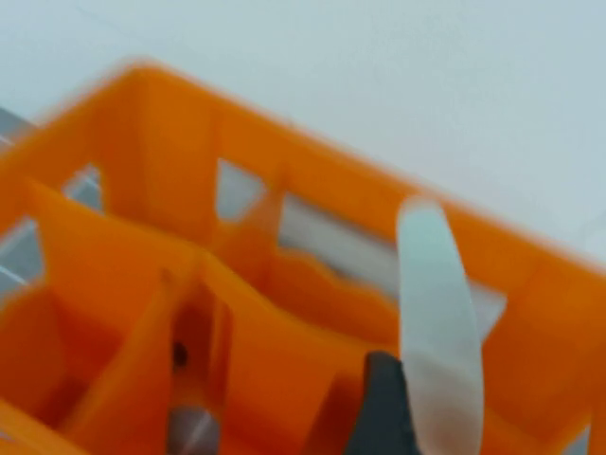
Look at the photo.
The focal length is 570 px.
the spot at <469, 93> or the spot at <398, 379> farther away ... The spot at <469, 93>.
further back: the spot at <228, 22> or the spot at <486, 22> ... The spot at <228, 22>.
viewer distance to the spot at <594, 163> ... 27.0 cm.
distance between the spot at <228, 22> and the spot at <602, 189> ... 19.8 cm.
